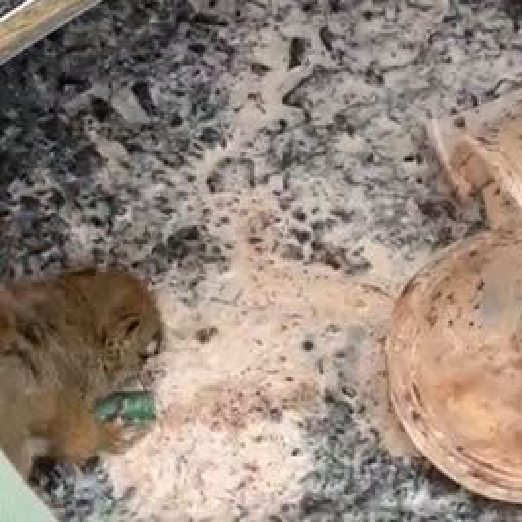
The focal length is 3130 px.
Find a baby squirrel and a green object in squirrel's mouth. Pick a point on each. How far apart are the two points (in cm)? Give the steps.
Baby squirrel: at (63, 360), depth: about 125.5 cm
Green object in squirrel's mouth: at (128, 407), depth: about 127.5 cm
Difference in the image plane: about 3.2 cm
Depth difference = 127.5 - 125.5 = 2.0 cm
Total distance = sqrt(difference in the image plane^2 + depth difference^2) = sqrt(3.2^2 + 2.0^2) = 3.8 cm
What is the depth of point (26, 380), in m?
1.24
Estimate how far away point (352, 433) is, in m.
1.29
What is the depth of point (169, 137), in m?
1.33
